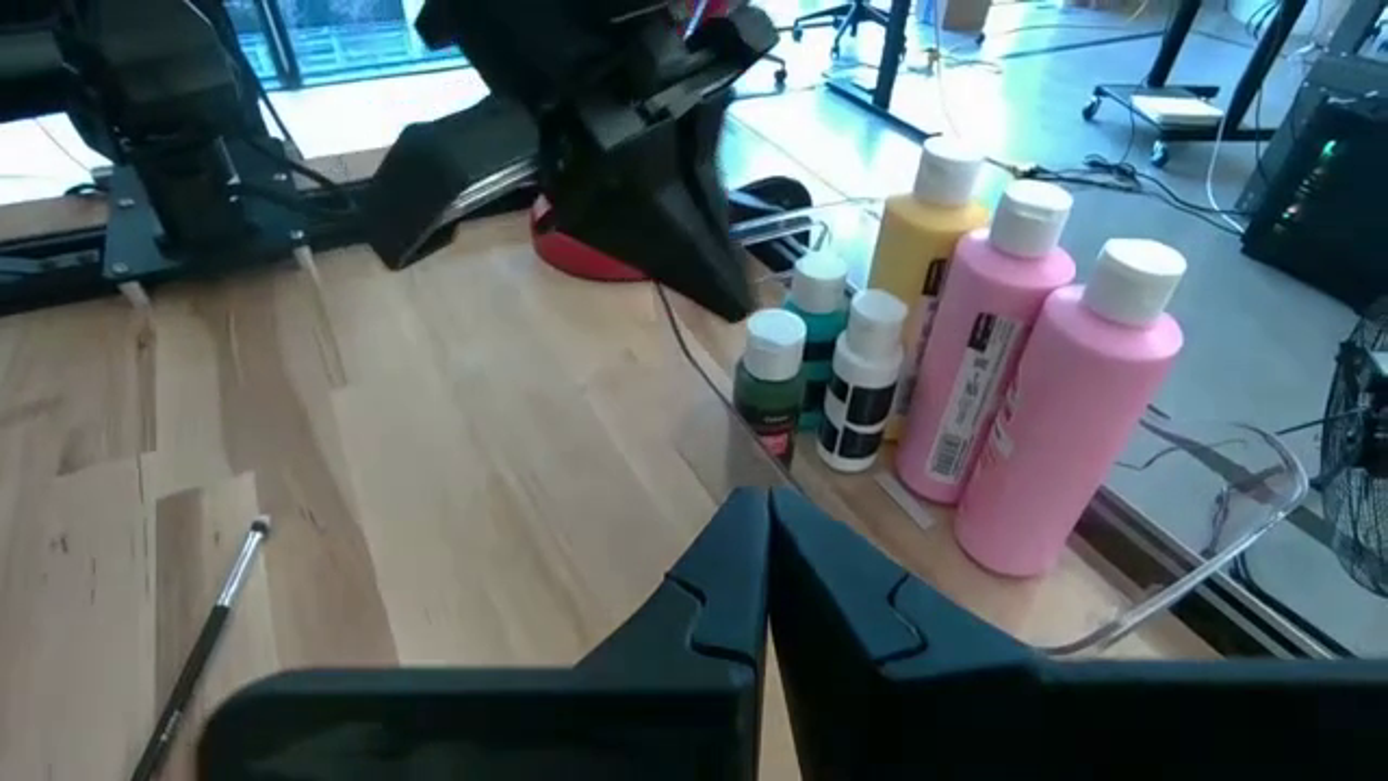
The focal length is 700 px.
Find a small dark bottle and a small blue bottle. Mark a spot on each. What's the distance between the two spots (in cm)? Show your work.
Small dark bottle: at (768, 382), depth ≈ 32.1 cm
Small blue bottle: at (816, 300), depth ≈ 35.3 cm
Gap across the image ≈ 5.0 cm
Depth gap = 35.3 - 32.1 = 3.2 cm
Distance = √(gap across the image² + depth gap²) = √(5.0² + 3.2²) = 5.9 cm
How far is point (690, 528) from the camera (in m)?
0.353
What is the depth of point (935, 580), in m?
0.335
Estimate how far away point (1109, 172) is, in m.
2.974
